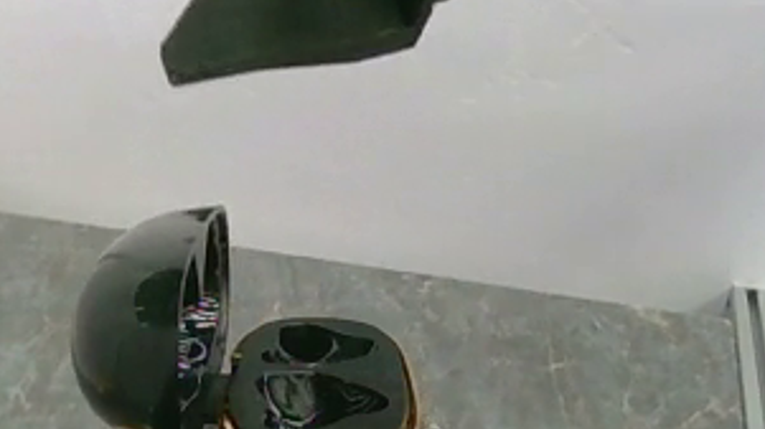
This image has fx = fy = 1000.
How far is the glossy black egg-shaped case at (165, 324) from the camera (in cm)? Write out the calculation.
True size ≈ 1.9 cm
Edge pixels: (77, 316), (224, 330)
Size in pixels = sqrt((224 - 77)^2 + (330 - 316)^2) = 148 px
Distance = focal length * true size / size in pixels = 1000 * 1.9 / 148 = 12.8 cm
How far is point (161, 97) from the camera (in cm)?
85.1
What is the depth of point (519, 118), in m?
0.77
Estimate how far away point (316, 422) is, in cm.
12.0
